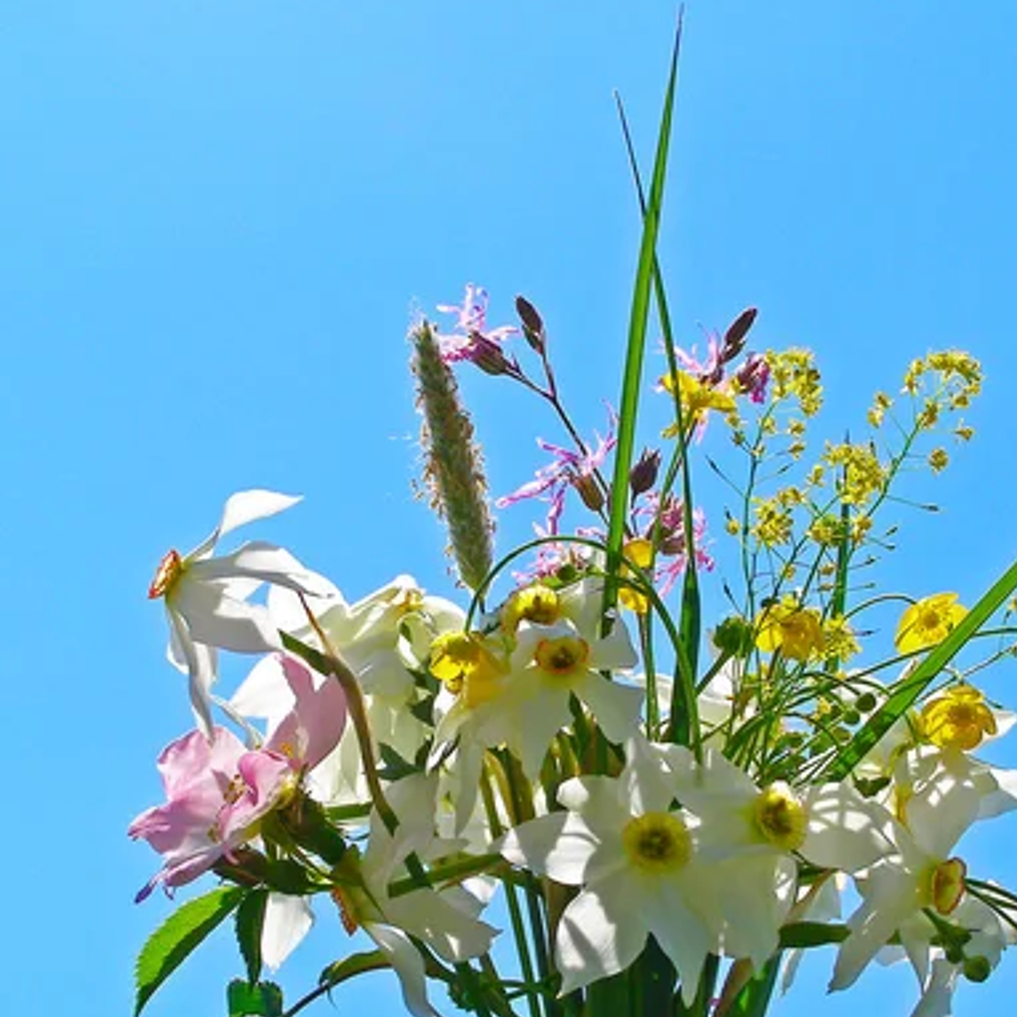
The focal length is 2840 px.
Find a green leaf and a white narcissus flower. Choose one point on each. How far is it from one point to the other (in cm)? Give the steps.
Green leaf: pixel (640, 334), depth ≈ 76.6 cm
White narcissus flower: pixel (634, 871), depth ≈ 68.5 cm
Difference in the image plane ≈ 14.0 cm
Depth difference = 76.6 - 68.5 = 8.1 cm
Straight-line distance = √(difference in the image plane² + depth difference²) = √(14.0² + 8.1²) = 16.2 cm
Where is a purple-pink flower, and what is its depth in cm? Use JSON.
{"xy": [235, 781], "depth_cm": 68.7}
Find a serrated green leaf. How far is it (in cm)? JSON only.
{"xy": [179, 941], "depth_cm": 72.5}
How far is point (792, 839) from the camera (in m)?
0.684
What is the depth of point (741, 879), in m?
0.682
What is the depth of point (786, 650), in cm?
74.3
